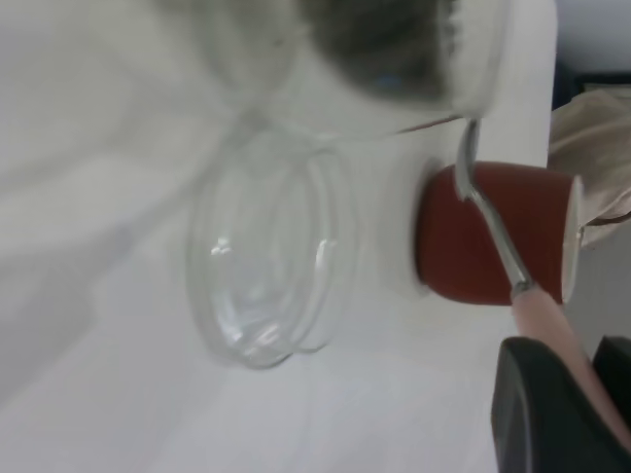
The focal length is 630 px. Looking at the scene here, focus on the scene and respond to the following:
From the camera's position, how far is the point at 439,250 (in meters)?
0.378

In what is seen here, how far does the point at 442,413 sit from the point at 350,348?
0.201 meters

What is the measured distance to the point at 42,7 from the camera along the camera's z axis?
0.144m

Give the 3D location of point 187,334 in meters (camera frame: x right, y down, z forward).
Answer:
(-0.041, 0.031, 0.202)

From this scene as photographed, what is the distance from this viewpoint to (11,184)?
142 mm

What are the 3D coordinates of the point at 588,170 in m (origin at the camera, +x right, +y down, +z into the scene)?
(0.458, -0.112, 1.063)

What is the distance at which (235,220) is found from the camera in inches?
8.57

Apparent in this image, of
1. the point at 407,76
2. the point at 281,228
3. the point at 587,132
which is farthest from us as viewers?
the point at 587,132

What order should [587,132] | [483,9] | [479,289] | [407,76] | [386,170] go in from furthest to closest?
[587,132], [483,9], [479,289], [386,170], [407,76]

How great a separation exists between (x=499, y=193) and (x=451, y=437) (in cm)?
24.3

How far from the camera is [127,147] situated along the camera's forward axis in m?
0.171

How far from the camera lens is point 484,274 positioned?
367mm

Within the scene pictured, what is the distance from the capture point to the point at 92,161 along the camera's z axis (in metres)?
0.161

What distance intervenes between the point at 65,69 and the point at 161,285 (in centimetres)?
6.7

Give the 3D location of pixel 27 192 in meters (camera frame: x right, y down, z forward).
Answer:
(-0.065, -0.010, 0.145)

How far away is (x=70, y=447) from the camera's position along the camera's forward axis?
0.539 ft

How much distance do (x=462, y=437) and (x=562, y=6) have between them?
0.630 metres

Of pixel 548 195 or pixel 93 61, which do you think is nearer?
pixel 93 61

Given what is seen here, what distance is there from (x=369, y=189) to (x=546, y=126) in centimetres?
60.3

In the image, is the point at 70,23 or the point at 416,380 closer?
the point at 70,23

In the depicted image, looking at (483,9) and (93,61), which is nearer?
(93,61)

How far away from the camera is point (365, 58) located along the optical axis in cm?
16.9

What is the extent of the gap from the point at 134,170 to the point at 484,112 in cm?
40.5
